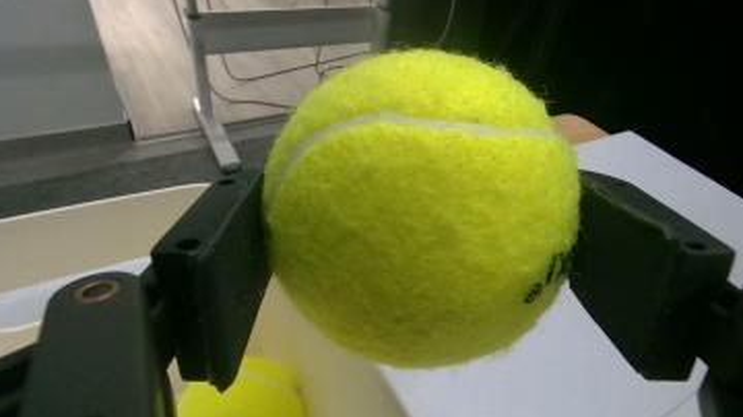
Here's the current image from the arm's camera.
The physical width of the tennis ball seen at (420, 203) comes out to 67 mm.
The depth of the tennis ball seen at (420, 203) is 81 mm.
